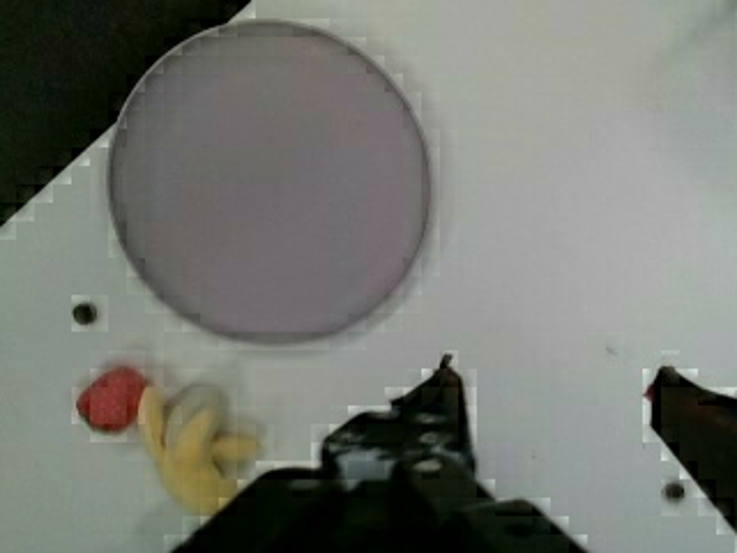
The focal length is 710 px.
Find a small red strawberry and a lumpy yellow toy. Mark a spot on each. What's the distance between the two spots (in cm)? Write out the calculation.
Small red strawberry: at (107, 399), depth ≈ 54.5 cm
Lumpy yellow toy: at (194, 443), depth ≈ 53.4 cm
Gap across the image ≈ 7.7 cm
Depth gap = 54.5 - 53.4 = 1.1 cm
Total distance = √(gap across the image² + depth gap²) = √(7.7² + 1.1²) = 7.8 cm
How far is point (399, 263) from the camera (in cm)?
55.1
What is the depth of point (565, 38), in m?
0.567
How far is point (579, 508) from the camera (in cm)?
55.8
